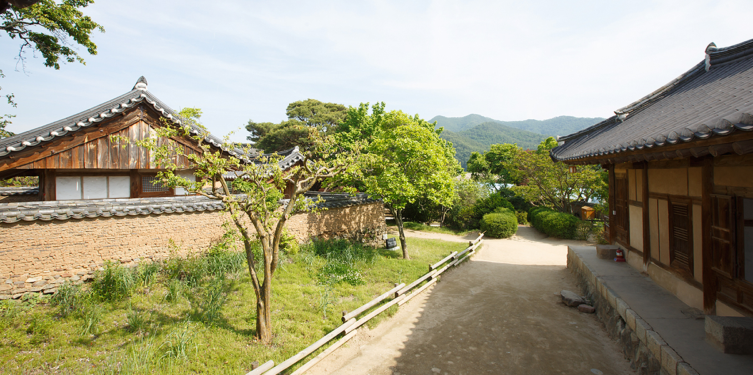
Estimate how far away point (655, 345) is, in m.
4.797
